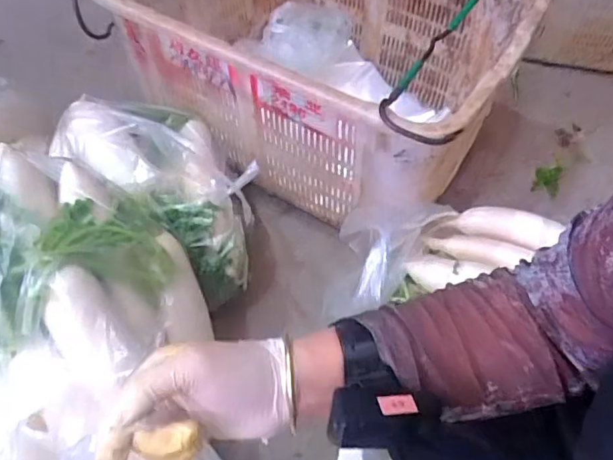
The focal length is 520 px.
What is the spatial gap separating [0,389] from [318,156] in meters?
0.507

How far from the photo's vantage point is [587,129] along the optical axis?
3.710 ft

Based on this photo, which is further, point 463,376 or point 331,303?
point 331,303

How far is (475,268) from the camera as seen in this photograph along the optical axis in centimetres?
76.5

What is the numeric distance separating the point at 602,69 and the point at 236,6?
0.866 m

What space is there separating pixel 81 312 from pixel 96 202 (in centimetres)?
12.7

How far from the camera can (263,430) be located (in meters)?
0.350

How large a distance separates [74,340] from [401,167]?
461mm

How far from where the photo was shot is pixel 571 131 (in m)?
1.136

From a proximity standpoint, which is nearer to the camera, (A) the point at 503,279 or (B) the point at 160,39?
(A) the point at 503,279

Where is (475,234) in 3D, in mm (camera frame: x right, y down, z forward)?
(282, 7, 854)

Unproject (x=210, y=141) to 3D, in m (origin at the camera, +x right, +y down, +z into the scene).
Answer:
(-0.163, -0.153, 0.911)

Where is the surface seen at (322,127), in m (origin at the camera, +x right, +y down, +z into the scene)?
(0.025, -0.153, 0.769)

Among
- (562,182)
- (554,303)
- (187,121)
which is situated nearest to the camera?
(554,303)

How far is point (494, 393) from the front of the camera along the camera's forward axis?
37.0 centimetres

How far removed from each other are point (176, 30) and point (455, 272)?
1.755 ft

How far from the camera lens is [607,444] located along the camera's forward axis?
277 mm

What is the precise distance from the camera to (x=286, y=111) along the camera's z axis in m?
0.784

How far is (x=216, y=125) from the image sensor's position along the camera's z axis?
0.938m

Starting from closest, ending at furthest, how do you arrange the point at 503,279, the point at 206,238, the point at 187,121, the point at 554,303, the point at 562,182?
the point at 554,303 < the point at 503,279 < the point at 206,238 < the point at 187,121 < the point at 562,182

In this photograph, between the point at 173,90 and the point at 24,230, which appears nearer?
the point at 24,230

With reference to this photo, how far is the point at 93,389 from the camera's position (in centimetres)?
56.7

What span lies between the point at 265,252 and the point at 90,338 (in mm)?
387
